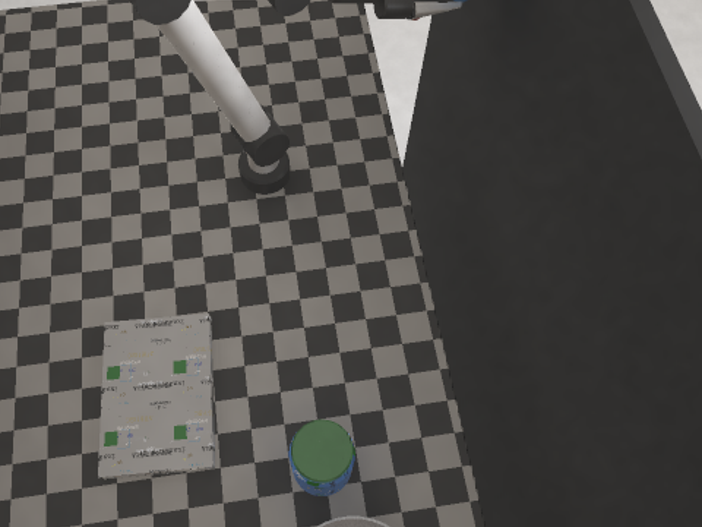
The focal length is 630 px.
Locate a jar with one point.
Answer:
(322, 457)

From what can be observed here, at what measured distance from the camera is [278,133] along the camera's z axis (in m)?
0.888

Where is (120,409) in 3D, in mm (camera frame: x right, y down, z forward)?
(-303, 191, 808)

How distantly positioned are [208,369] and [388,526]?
12.14 inches

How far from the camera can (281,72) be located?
1.098 m

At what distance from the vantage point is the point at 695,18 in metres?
2.163

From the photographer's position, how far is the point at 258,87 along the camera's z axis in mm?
1082

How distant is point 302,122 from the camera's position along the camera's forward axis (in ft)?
3.452

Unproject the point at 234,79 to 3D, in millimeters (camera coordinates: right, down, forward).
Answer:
(-140, -218, 772)

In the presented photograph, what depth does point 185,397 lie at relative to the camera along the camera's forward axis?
818 millimetres

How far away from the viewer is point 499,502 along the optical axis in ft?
4.140

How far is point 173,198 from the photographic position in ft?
3.205
